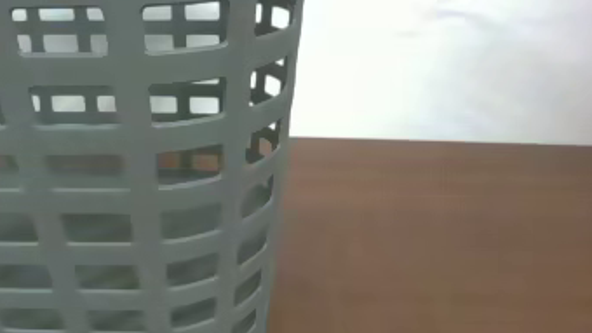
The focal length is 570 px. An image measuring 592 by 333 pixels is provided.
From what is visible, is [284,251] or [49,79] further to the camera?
[284,251]

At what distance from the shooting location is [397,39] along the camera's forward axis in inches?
22.90

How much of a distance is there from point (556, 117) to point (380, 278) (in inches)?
12.74

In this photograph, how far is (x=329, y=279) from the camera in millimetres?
397

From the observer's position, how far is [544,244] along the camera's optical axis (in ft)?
1.471

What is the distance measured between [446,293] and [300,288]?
0.323 feet

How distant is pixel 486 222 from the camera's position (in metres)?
0.477

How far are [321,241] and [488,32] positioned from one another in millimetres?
285

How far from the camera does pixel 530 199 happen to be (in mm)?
514

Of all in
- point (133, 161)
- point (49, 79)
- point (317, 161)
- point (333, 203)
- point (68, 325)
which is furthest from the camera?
point (317, 161)

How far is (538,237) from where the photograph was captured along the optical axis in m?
0.458

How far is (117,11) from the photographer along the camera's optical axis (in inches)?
5.50

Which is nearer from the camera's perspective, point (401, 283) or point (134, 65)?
point (134, 65)

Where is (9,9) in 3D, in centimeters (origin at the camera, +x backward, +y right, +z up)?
(-13.5, -7.1, 3.9)

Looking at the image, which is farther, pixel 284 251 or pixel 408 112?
pixel 408 112

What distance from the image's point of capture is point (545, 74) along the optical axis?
0.595 m

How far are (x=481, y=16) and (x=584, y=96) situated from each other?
0.139m

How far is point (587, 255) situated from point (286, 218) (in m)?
0.227

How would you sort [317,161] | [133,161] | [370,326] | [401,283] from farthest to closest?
[317,161]
[401,283]
[370,326]
[133,161]

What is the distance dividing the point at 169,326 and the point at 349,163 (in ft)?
1.234

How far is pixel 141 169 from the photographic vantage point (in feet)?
0.558

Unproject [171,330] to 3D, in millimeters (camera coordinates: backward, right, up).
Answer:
(-213, -49, -64)

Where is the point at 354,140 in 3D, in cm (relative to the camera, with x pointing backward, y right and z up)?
(-61.8, 6.1, 2.7)
